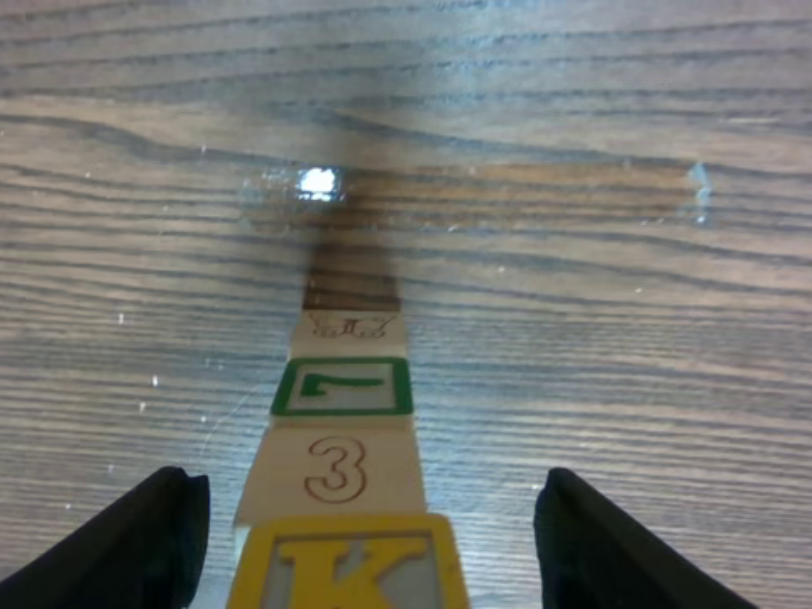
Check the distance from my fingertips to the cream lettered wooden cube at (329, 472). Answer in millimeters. 6 millimeters
